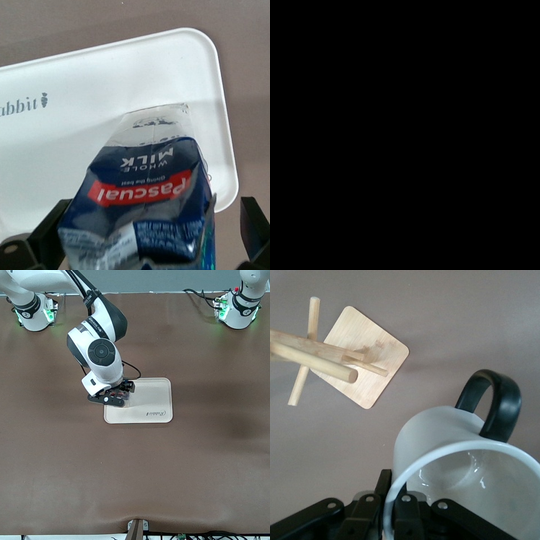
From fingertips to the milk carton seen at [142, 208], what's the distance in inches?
roughly 1.9in
